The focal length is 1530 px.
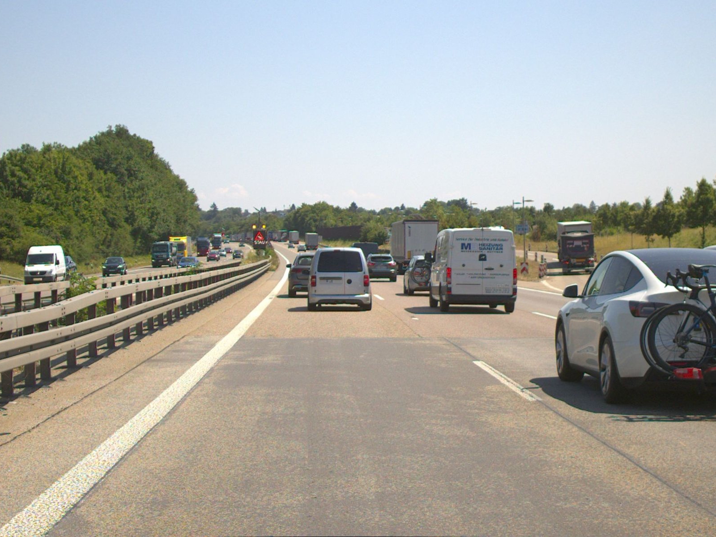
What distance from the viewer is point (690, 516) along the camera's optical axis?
29.8ft

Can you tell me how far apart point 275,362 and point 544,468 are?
1050cm

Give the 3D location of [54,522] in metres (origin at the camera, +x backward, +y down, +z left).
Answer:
(-8.61, 1.42, 1.71)

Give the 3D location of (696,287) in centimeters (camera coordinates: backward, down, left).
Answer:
(-1439, 18, -317)

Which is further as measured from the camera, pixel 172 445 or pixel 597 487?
pixel 172 445

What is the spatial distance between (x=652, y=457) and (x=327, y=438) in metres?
2.72

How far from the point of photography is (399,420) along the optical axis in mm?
14055

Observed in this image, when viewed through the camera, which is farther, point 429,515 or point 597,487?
point 597,487

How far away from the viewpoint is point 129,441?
492 inches

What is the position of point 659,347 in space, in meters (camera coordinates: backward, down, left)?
(-14.32, 0.73, -2.81)

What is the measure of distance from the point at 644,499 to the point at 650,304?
5446 millimetres

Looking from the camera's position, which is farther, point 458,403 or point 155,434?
point 458,403

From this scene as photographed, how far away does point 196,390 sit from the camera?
17.1 metres

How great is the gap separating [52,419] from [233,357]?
26.1 feet

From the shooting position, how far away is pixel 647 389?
14.6m

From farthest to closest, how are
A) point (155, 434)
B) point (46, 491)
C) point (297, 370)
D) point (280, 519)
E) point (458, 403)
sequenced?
point (297, 370)
point (458, 403)
point (155, 434)
point (46, 491)
point (280, 519)

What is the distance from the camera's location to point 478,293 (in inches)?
1578

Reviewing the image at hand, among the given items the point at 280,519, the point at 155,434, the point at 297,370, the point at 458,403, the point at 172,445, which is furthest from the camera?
the point at 297,370

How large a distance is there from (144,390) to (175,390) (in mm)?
447

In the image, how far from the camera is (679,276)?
14687mm

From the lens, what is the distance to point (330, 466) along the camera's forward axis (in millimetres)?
10949

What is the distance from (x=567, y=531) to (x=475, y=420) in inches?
219

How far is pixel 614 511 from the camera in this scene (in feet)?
29.7
